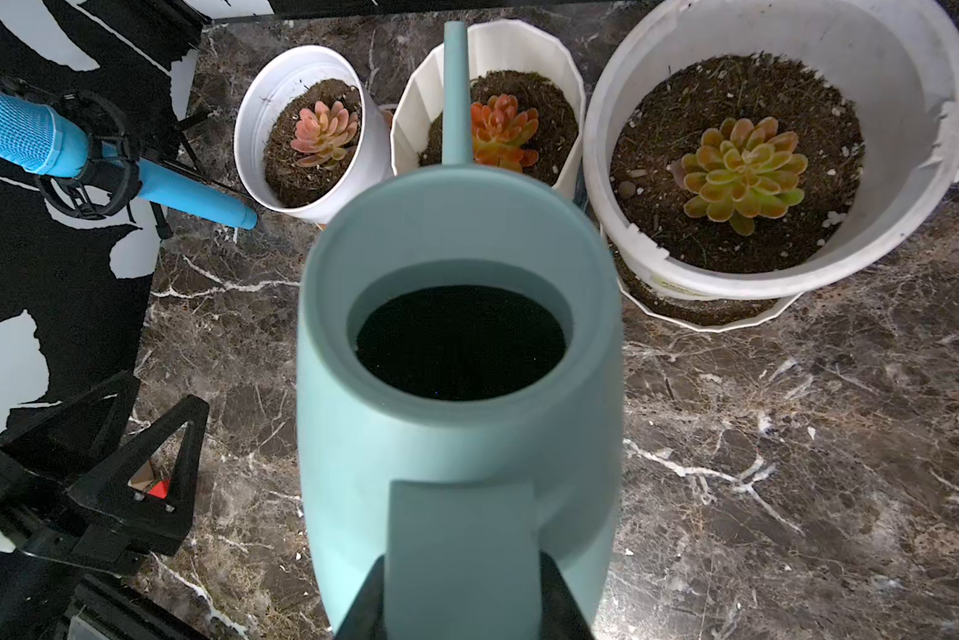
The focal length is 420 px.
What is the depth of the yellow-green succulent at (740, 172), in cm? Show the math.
True size ~ 5.7 cm
Edges: (715, 127), (765, 217)
Apparent size = sqrt((765 - 715)**2 + (217 - 127)**2) = 103 px
Depth = focal length * true size / apparent size = 420 * 5.7 / 103 = 23.2 cm
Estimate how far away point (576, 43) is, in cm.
38.7
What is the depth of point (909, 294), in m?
0.298
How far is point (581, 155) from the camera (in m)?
0.263
